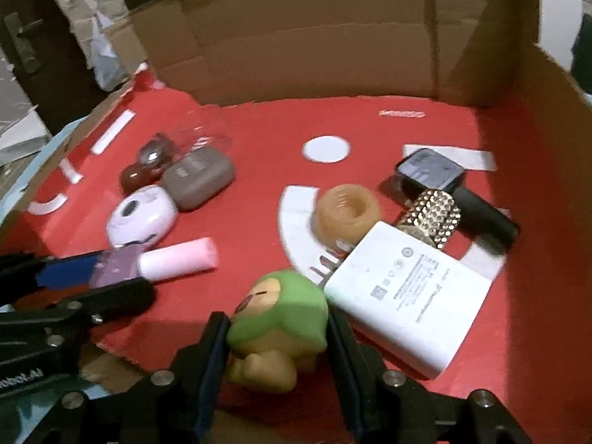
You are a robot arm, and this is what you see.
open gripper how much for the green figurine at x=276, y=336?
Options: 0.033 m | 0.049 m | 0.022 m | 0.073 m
0.033 m

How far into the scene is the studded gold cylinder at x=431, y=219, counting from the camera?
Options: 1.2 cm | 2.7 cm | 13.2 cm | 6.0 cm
13.2 cm

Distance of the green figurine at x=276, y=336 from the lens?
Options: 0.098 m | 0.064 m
0.098 m

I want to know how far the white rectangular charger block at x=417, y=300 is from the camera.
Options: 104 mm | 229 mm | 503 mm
104 mm

